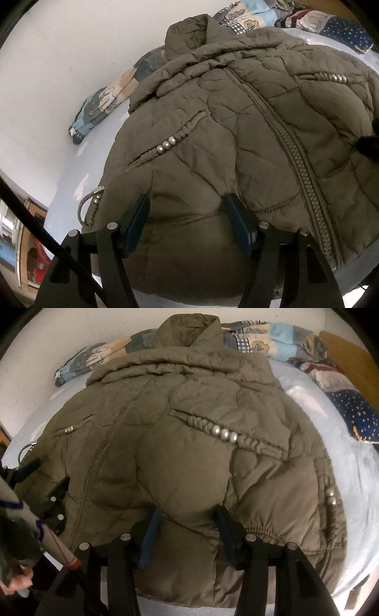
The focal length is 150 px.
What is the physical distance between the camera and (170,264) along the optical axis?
0.282ft

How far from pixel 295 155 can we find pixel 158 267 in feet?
0.438

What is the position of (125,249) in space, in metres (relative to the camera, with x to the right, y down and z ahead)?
(-0.033, 0.047, 0.059)

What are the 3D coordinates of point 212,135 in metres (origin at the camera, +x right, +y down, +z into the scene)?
(0.023, -0.023, 0.143)

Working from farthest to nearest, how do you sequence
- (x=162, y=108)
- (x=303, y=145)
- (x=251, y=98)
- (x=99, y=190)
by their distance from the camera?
(x=162, y=108)
(x=99, y=190)
(x=251, y=98)
(x=303, y=145)

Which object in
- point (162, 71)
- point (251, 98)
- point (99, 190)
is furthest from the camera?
point (162, 71)

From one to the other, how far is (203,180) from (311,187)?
88 mm

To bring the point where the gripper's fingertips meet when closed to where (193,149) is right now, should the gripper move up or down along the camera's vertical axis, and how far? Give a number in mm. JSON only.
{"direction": "up", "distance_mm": 44}

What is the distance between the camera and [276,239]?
2.20 inches

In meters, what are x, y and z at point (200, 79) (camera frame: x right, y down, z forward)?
(0.021, -0.144, 0.240)

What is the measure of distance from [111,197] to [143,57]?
746 mm

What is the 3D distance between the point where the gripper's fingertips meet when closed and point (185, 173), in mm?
21

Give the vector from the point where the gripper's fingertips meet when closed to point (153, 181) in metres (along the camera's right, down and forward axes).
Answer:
(-0.038, -0.010, 0.022)

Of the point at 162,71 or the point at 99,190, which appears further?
the point at 162,71

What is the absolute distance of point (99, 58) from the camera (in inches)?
33.33

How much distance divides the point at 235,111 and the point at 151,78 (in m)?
0.255

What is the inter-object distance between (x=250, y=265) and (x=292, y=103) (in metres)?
0.143

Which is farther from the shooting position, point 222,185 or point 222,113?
point 222,113

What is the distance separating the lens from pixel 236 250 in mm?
77

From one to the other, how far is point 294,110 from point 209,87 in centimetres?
13.6

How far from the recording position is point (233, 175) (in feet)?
0.360

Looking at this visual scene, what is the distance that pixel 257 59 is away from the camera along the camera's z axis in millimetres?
199

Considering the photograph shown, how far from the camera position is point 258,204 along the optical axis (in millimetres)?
88

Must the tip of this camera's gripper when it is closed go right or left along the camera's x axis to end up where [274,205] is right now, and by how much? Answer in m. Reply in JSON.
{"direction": "right", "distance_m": 0.057}

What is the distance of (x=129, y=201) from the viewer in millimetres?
143

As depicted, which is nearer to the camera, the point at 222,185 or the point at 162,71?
the point at 222,185

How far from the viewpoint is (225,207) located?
0.099 m
